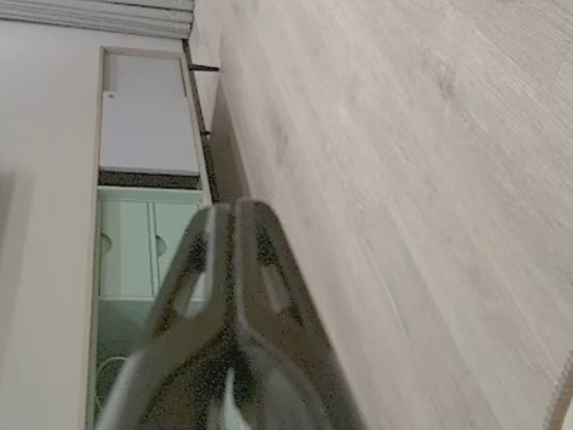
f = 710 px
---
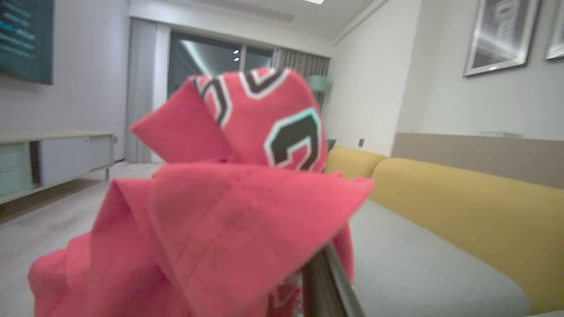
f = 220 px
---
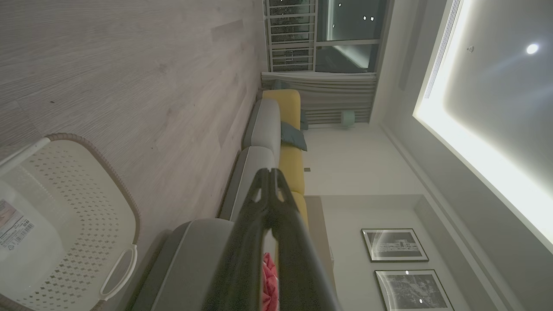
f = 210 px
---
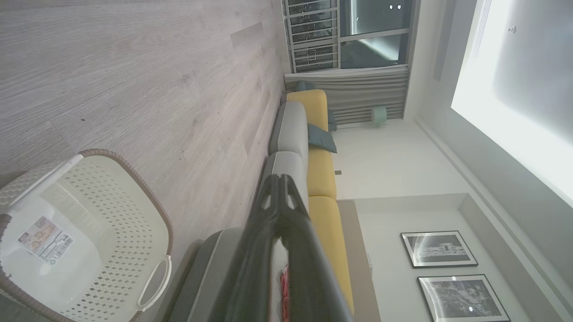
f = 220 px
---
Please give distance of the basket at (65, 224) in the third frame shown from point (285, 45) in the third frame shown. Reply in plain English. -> Somewhere around 4.33 m.
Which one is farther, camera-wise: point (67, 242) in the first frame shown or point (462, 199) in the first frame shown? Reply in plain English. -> The more distant is point (67, 242) in the first frame shown.
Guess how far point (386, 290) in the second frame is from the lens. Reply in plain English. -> The depth is 0.64 m.
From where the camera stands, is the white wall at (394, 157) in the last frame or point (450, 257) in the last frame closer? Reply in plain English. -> Point (450, 257) in the last frame sits closer.
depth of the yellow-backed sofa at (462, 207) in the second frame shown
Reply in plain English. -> About 0.99 m.
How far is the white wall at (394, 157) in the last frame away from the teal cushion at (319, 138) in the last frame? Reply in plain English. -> Close to 1.38 m.
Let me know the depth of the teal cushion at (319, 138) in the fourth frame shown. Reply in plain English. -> About 3.19 m from the camera.
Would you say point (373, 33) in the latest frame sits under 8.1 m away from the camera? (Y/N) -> Y.
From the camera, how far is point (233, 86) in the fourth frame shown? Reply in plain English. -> I'd say 1.43 m.
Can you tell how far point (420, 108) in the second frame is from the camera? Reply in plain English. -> It's roughly 2.23 m from the lens.
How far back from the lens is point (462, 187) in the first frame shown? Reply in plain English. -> About 1.02 m.
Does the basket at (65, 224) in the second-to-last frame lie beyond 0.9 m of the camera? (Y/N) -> N.
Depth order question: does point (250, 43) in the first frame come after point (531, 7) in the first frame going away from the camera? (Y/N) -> Y.
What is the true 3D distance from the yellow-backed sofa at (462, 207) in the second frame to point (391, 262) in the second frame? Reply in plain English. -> Approximately 0.53 m.
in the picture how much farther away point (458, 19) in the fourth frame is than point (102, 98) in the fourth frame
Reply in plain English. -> About 2.72 m further away.
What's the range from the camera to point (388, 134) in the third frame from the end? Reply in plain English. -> Point (388, 134) in the third frame from the end sits about 2.21 m away.
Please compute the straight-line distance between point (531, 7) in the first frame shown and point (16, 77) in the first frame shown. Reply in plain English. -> Somewhere around 3.03 m.
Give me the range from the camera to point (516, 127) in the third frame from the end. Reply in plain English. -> 1.48 m, roughly.
